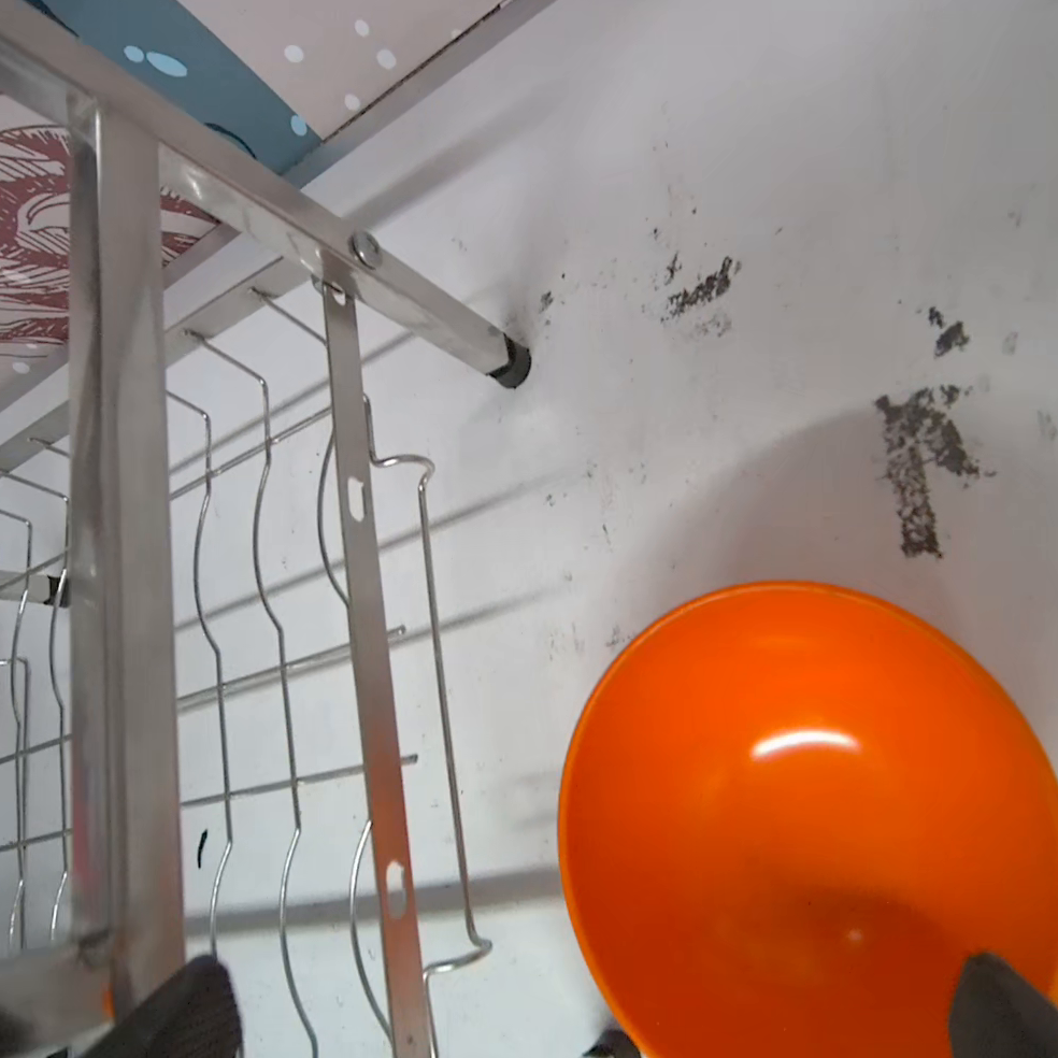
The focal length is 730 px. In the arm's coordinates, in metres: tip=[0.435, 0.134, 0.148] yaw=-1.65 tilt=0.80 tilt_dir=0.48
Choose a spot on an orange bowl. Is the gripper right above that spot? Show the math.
Orange bowl: at (817, 815)
Spot straight below the gripper: (797, 848)
Gap right in the picture ≈ 0.006 m
Gap up in the picture ≈ 0.009 m
Picture right, in the arm's axes = (cos(yaw), sin(yaw)) = (cos(-1.65), sin(-1.65)) = (-0.079, -0.997)
Picture up, in the arm's axes = (-sin(yaw), cos(yaw)) = (0.997, -0.079)
Move = gap right * picture right + gap up * picture up = 0.006 * (-0.079, -0.997) + 0.009 * (0.997, -0.079) = (0.008, -0.007) m
Goal = tip + move = (0.435, 0.134) + (0.008, -0.007) = (0.443, 0.127) m
Distance to move = sqrt(0.008^2 + (-0.007)^2) = 0.011 m
Lined up (within 0.02 m)? 0.011 < 0.02, so yes
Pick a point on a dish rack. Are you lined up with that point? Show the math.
Dish rack: at (115, 502)
Spot straight below the gripper: (797, 848)
Gap right in the picture ≈ -0.083 m
Gap up in the picture ≈ 0.068 m
Picture right, in the arm's axes = (cos(yaw), sin(yaw)) = (cos(-1.65), sin(-1.65)) = (-0.079, -0.997)
Picture up, in the arm's axes = (-sin(yaw), cos(yaw)) = (0.997, -0.079)
Move = gap right * picture right + gap up * picture up = -0.083 * (-0.079, -0.997) + 0.068 * (0.997, -0.079) = (0.074, 0.077) m
Goal = tip + move = (0.435, 0.134) + (0.074, 0.077) = (0.509, 0.211) m
Distance to move = sqrt(0.074^2 + 0.077^2) = 0.107 m
Lined up (within 0.02 m)? 0.107 >= 0.02, so no
